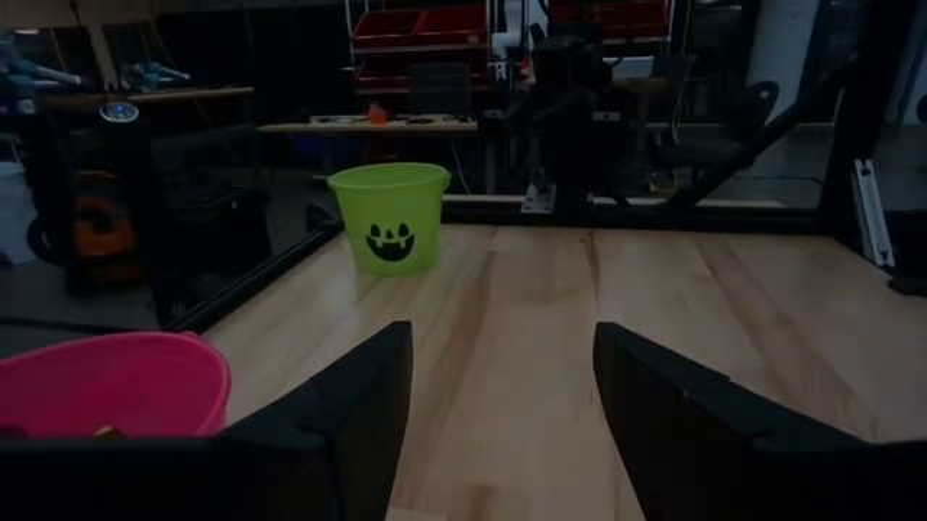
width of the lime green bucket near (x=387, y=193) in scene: 12 cm.
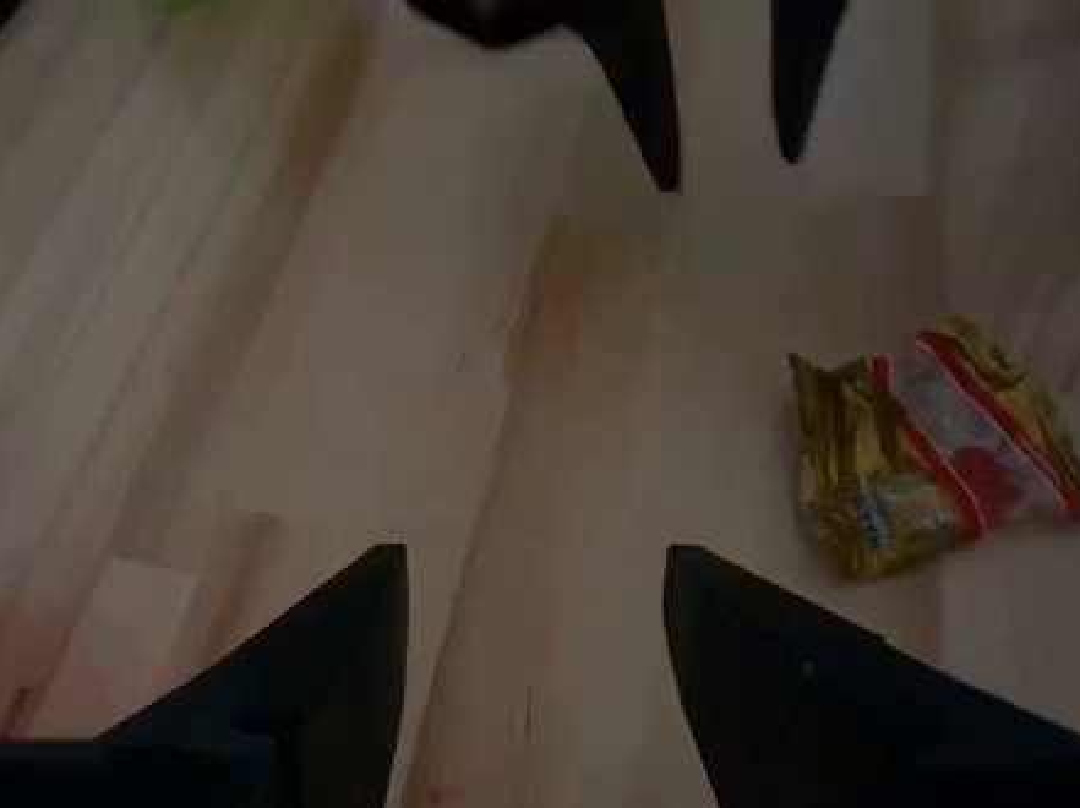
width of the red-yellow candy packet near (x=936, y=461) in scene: 8 cm.
